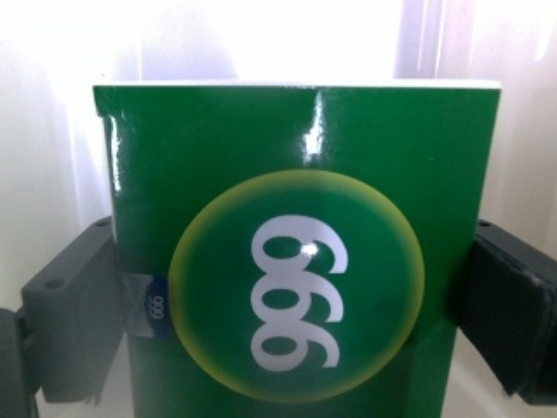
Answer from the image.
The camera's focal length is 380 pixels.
- distance the point at (432, 136) to the green box at (293, 262): 0.035 m.
- estimated 3D distance, the point at (321, 396) to the point at (432, 399): 0.026 m.
- distance from camera to the point at (486, 244): 0.080 m.
- the green box at (293, 262) depth from viewpoint: 0.076 m.
- camera range to the point at (432, 136): 0.072 m.
